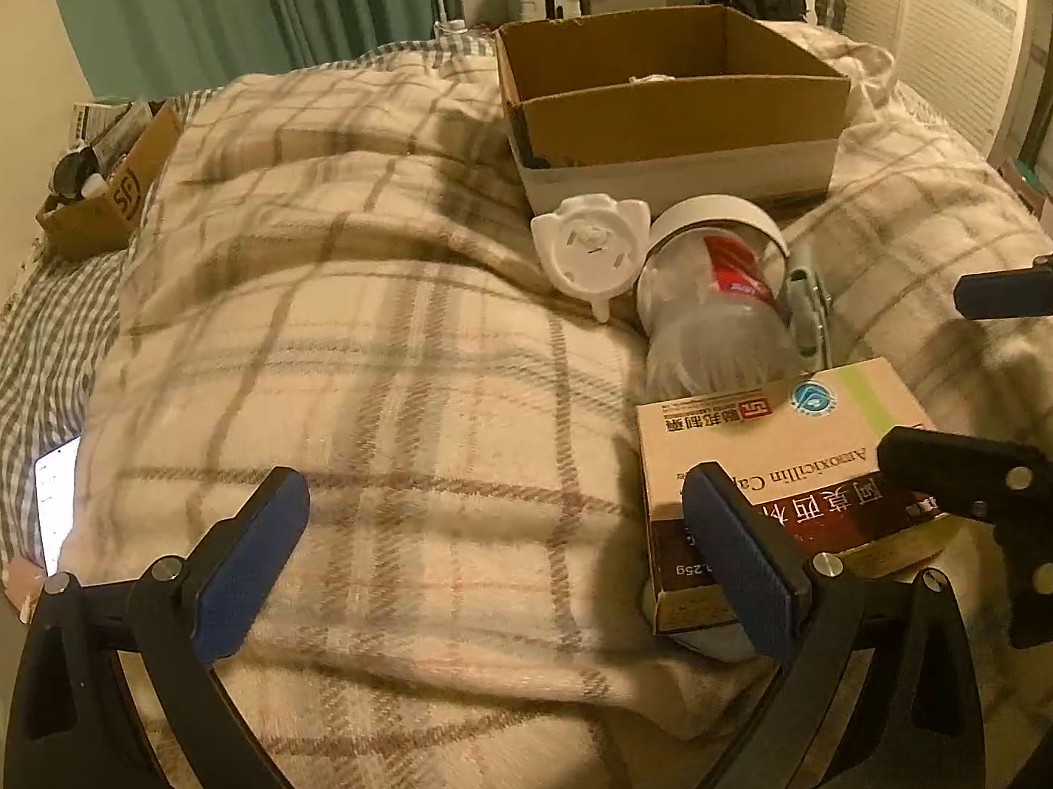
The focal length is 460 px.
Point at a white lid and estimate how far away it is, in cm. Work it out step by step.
Pixel: (593, 243)
Endpoints: (552, 212), (638, 273)
Size in the image = √((638 - 552)² + (273 - 212)²) = 105 px
Physical size ≈ 4.4 cm
Distance from the camera = focal length · physical size / size in the image = 460 · 4.4 / 105 = 19.3 cm
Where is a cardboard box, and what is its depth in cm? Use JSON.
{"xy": [750, 116], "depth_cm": 20.0}
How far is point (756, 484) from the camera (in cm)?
10.8
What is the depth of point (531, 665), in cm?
8.7
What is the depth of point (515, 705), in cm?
8.2
